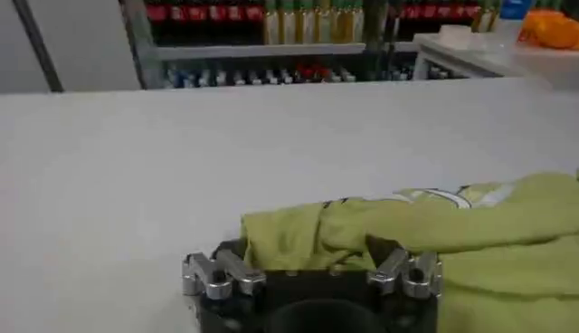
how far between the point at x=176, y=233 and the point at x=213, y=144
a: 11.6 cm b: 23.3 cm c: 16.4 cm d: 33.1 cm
c
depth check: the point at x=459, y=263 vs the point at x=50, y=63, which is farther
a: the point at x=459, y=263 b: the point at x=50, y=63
b
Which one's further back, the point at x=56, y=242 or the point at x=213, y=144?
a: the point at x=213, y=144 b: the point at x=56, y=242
a
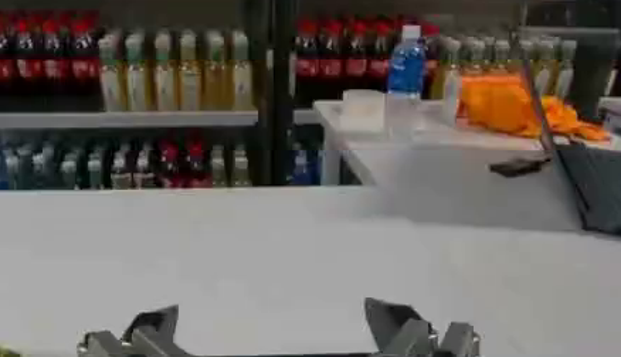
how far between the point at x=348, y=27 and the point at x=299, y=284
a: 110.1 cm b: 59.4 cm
a
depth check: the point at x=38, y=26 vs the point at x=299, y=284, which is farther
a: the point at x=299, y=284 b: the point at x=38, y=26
b
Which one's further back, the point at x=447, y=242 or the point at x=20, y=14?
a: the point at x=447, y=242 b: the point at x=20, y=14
b
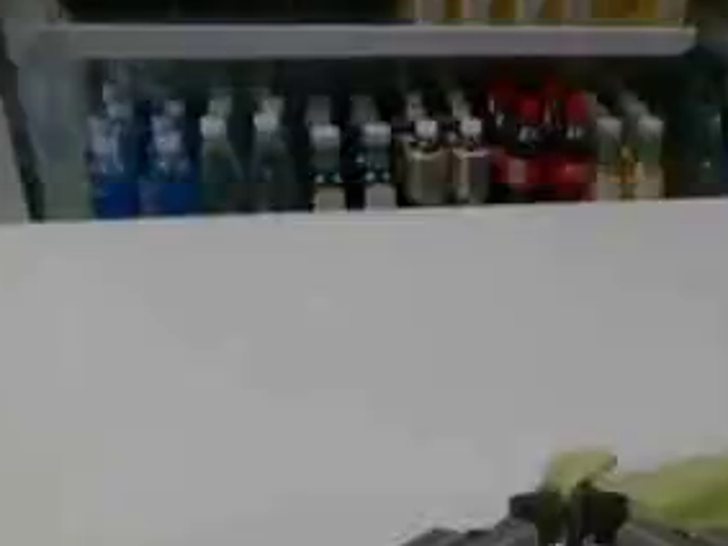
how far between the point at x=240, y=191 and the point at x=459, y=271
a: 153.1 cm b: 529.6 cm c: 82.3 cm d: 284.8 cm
c
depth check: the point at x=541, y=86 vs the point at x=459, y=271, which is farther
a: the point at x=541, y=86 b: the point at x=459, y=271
a
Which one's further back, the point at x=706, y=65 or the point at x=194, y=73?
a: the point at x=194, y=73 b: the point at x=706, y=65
a
